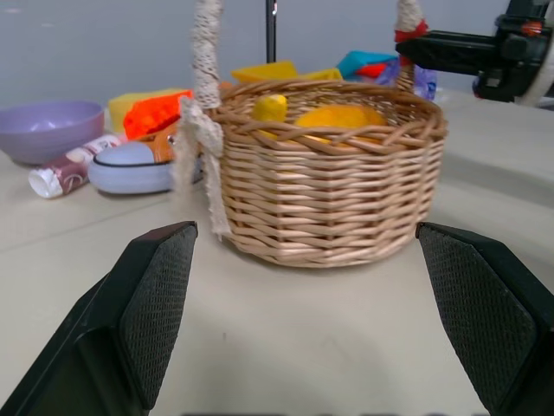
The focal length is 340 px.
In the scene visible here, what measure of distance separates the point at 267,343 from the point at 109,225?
0.19 metres

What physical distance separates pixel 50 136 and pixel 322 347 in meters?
0.36

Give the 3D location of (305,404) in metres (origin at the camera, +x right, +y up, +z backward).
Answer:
(0.014, -0.098, -0.171)

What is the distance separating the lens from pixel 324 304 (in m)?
0.23

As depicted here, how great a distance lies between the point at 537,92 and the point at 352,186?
0.17m

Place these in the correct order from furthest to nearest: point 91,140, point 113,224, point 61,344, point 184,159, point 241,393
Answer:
point 91,140 → point 113,224 → point 184,159 → point 241,393 → point 61,344

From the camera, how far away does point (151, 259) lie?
0.233 feet

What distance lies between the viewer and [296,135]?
19.3 cm

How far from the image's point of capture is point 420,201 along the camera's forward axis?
226mm

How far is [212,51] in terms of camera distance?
19.3 cm

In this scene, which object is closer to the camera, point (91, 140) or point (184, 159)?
point (184, 159)

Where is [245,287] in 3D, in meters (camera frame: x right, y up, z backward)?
(-0.022, -0.055, -0.242)

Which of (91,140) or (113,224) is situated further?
(91,140)

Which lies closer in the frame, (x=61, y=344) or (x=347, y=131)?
(x=61, y=344)

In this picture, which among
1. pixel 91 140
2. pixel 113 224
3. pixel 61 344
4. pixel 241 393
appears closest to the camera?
pixel 61 344

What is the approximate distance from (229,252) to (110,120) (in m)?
0.40

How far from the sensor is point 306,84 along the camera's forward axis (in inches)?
13.40

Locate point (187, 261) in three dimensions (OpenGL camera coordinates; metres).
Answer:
(-0.025, -0.014, -0.095)

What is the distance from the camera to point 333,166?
0.636 ft

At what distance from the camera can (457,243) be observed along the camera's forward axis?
0.08m

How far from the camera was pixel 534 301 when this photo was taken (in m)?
0.06

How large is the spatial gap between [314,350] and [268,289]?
0.184 ft

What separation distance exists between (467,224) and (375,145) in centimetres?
17.7
